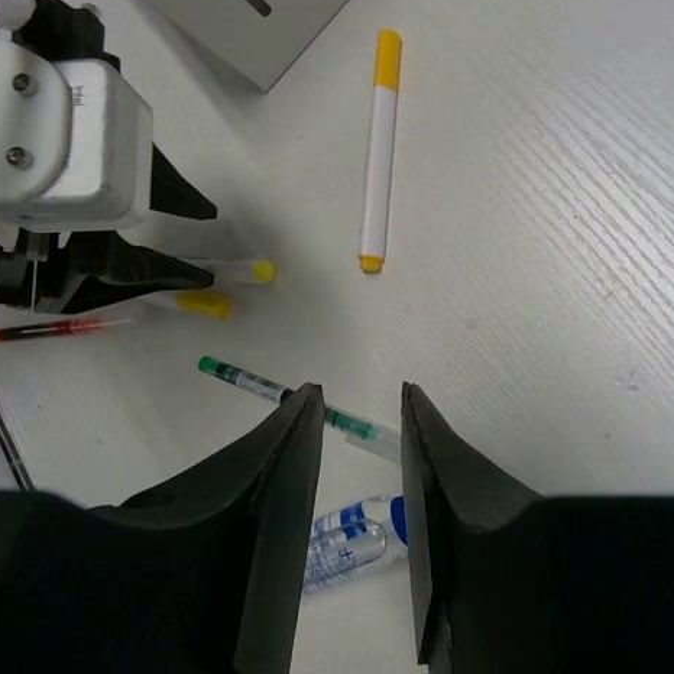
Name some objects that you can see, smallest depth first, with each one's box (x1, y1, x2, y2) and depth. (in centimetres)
clear plastic bottle: [311, 495, 404, 537]; 27.8 cm
clear plastic bottle: [302, 496, 406, 594]; 28.0 cm
green pen: [198, 356, 401, 464]; 28.0 cm
yellow and white marker: [359, 29, 402, 273]; 28.5 cm

